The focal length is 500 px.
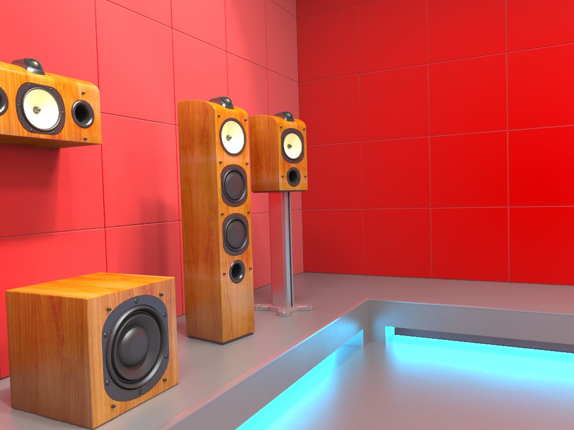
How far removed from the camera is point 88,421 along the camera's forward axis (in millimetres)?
1351

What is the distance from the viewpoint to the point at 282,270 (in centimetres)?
264

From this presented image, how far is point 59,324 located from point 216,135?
0.98 metres

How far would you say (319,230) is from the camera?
3.88m

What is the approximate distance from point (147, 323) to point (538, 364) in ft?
6.38

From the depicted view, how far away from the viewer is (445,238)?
345 cm

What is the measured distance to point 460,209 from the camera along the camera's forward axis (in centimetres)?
339

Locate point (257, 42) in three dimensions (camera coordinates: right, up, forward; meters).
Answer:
(-0.20, 1.16, 3.34)

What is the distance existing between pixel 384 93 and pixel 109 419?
2.90 metres

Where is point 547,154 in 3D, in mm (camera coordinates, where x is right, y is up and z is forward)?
(1644, 381, 3139)

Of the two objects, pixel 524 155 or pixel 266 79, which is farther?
pixel 266 79

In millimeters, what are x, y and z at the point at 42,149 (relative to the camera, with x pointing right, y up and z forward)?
(-935, 252, 1900)

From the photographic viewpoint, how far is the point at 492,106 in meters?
3.27

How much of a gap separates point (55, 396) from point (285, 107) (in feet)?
8.93

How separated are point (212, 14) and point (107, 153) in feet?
3.93

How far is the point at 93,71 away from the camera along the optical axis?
6.95ft

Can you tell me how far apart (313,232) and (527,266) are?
152 cm

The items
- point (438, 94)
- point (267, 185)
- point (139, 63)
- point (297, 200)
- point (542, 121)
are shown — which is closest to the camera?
point (139, 63)

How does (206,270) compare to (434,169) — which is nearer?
(206,270)

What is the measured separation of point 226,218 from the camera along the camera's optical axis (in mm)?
2089

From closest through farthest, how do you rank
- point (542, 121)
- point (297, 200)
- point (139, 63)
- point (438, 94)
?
point (139, 63) < point (542, 121) < point (438, 94) < point (297, 200)

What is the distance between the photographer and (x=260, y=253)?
3364 millimetres
